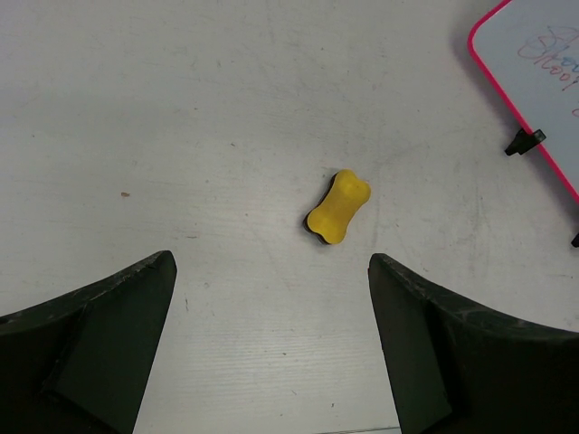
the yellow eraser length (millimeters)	70
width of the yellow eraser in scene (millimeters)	32
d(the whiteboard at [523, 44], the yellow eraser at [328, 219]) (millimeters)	289
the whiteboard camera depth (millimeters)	377
